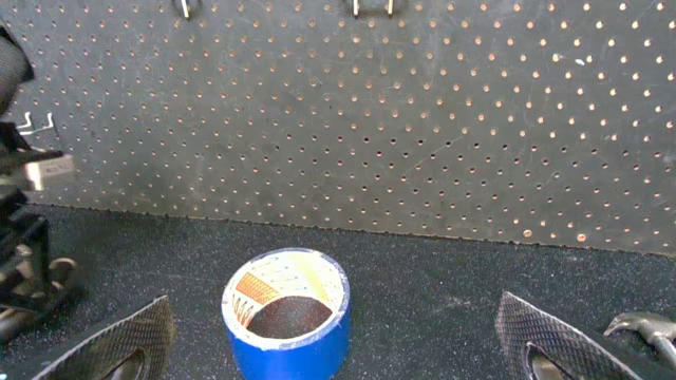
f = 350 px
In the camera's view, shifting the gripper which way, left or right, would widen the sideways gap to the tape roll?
right
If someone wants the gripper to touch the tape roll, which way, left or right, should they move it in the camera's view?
left
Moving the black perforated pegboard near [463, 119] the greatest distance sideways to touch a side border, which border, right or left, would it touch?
left
